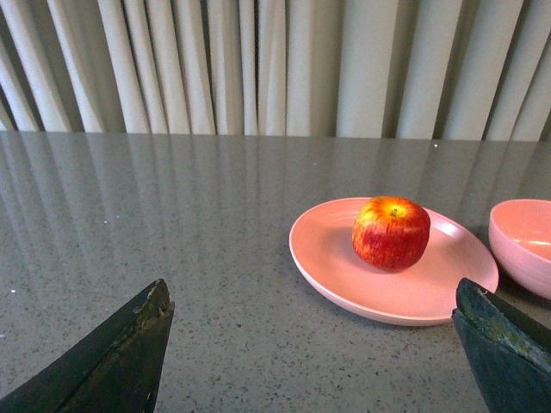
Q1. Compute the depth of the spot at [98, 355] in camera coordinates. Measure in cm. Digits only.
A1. 6.8

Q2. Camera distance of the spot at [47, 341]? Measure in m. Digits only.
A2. 0.267

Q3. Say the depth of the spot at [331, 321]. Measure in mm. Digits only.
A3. 288

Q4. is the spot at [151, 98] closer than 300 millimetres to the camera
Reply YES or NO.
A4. NO

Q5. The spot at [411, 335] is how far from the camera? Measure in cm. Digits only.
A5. 27.6

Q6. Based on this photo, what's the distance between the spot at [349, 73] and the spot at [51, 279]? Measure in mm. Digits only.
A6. 599

